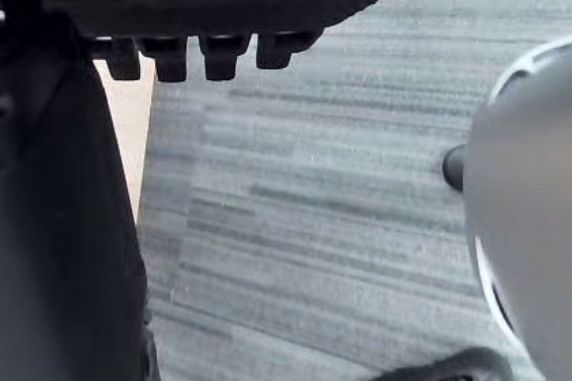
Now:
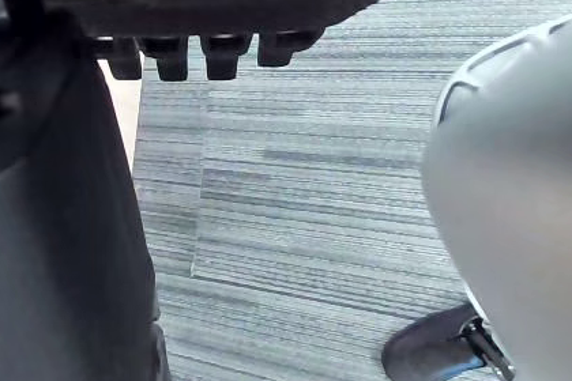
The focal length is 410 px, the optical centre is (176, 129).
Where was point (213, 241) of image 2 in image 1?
[194, 269]
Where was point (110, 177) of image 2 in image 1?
on the gripper
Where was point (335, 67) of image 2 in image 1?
[328, 111]
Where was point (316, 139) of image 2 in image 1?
[303, 181]
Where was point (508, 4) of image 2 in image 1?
[507, 65]
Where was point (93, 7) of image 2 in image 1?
on the gripper
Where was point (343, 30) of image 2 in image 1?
[339, 76]
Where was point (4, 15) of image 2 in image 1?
on the gripper
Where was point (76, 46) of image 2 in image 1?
on the gripper
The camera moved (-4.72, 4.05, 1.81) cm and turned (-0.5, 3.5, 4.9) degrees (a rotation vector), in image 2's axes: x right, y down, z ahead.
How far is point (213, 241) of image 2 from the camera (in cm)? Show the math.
Same point in image 1: (194, 269)
Lens distortion: small
Corrected for the turn = (194, 269) rotated by (0.5, -3.5, -4.9) degrees = (181, 264)
Parallax in x = 181 - 213 = -32 px
Pixels from centre = 181 - 176 = 5 px
Depth = (focal length × move right - pixels from centre × move ahead) / parallax = (410 × (-4.72) - 5 × 1.81) / (-32) = (-1935.2 - 9.05) / (-32) = -1944.25 / (-32) = 60.8 cm
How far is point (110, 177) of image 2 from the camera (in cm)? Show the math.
Same point in image 1: it moves with the camera, so can't triangulate
Estimated depth ≈ 7.4 cm
